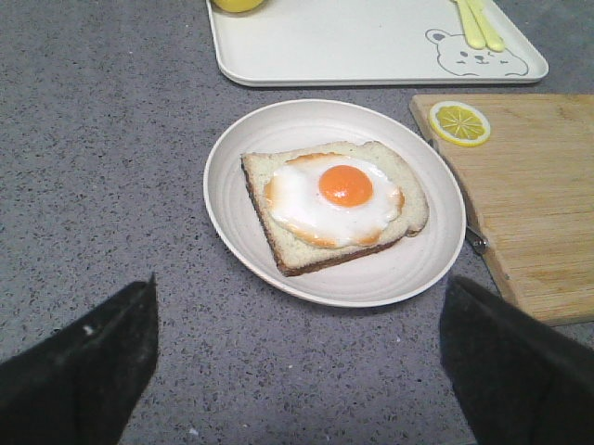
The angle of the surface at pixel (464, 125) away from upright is 86°.
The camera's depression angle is 53°.
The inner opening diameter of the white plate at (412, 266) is 19 centimetres.
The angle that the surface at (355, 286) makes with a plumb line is 75°.
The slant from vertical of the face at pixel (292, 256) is 88°.
